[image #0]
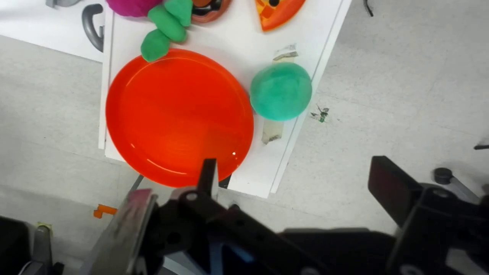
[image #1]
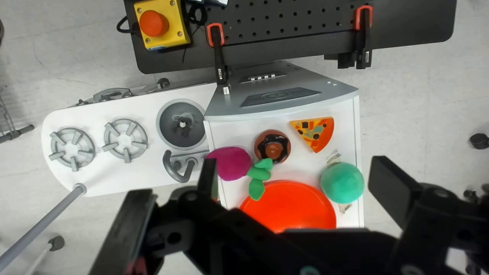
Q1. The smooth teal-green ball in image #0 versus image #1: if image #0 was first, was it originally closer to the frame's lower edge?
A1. no

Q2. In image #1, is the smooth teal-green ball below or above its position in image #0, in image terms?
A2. below

